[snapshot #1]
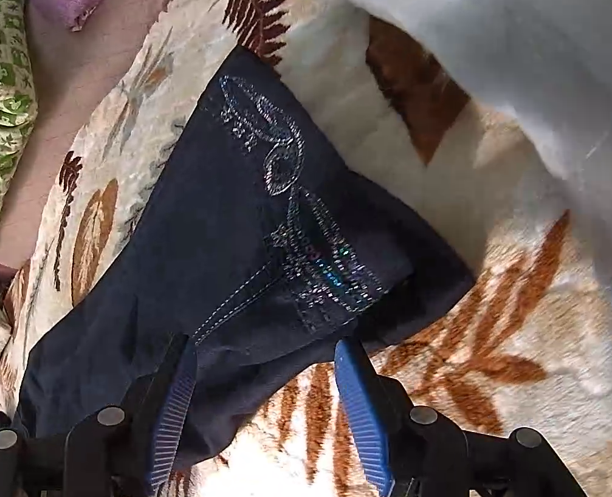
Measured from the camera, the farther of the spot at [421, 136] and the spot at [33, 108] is the spot at [33, 108].
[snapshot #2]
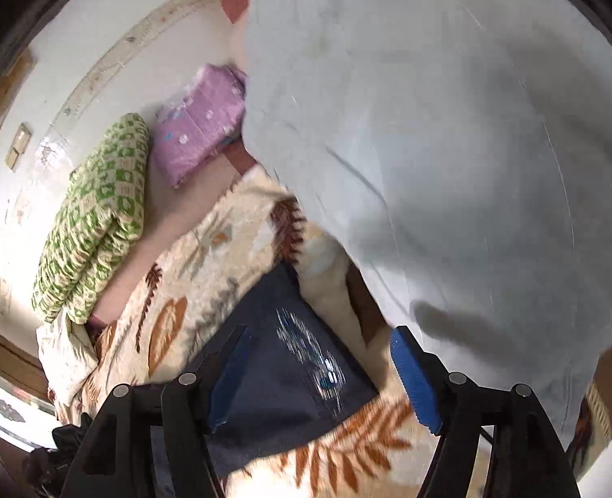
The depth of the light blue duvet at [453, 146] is 9.0 cm.
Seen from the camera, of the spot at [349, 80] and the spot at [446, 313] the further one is the spot at [349, 80].
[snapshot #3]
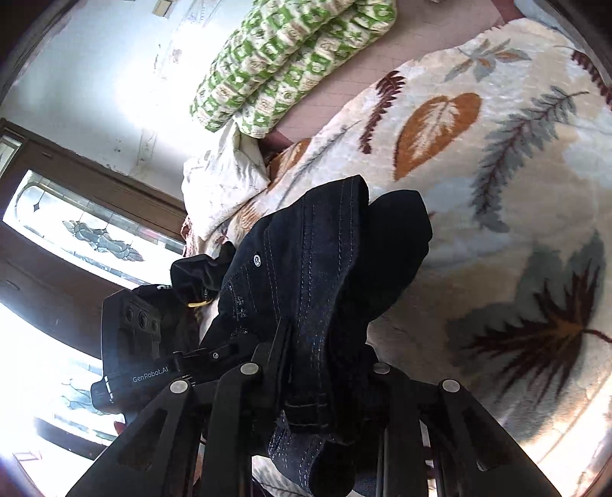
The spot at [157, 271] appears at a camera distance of 112.3 cm.
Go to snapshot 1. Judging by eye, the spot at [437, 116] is 16.1 cm from the camera.
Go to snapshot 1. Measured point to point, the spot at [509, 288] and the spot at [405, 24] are 10.6 cm apart.
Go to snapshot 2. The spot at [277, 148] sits 28.6 cm from the camera.
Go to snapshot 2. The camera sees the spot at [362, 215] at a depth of 15.9 cm.
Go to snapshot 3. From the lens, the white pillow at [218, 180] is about 59.6 cm away.
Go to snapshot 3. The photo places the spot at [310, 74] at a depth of 33.9 cm.
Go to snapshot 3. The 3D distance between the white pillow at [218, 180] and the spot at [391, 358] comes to 61.4 cm.
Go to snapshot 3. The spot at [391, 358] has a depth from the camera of 17.8 cm.
